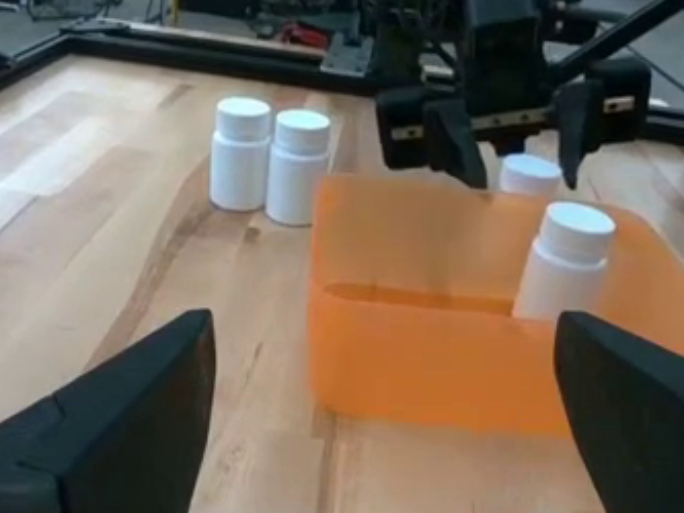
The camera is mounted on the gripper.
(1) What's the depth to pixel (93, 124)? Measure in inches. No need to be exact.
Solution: I'd estimate 21 inches.
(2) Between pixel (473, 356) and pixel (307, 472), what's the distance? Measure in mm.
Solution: Approximately 84 millimetres.
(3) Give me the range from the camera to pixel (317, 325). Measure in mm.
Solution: 283 millimetres or so.
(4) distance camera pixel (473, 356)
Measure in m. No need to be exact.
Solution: The camera is 0.28 metres from pixel (473, 356).
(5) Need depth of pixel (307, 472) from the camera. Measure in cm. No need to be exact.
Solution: Around 27 centimetres.
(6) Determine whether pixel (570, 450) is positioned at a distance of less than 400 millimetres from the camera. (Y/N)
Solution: Y
